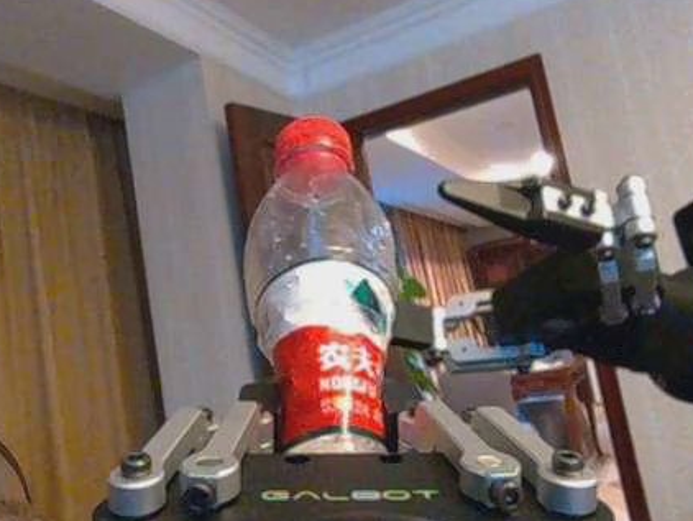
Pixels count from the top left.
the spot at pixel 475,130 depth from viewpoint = 2.75 m
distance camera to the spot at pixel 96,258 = 2.79 m
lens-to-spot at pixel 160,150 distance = 2.48 m
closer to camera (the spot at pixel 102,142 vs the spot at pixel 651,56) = The spot at pixel 651,56
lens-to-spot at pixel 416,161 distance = 2.88 m
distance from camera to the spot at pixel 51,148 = 2.71 m
